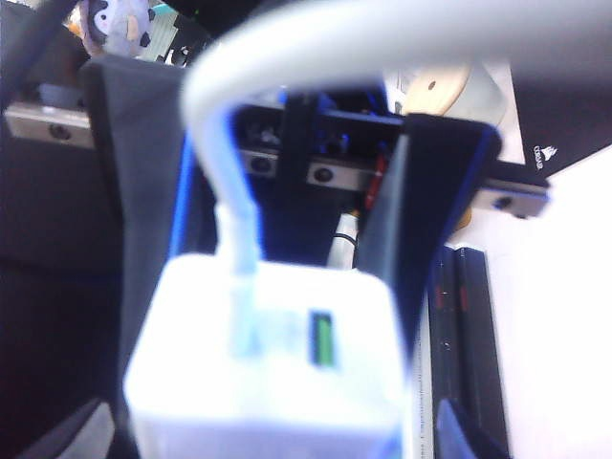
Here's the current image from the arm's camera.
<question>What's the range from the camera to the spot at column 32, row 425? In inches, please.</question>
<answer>around 10.5 in</answer>
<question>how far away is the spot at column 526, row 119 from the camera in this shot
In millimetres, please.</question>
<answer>around 457 mm</answer>
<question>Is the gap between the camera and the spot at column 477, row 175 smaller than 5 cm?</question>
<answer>nope</answer>
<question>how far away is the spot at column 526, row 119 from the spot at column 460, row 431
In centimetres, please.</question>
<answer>around 44.5 cm</answer>
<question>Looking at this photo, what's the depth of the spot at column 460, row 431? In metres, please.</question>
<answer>around 0.089 m</answer>
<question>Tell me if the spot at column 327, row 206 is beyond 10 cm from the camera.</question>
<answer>yep</answer>
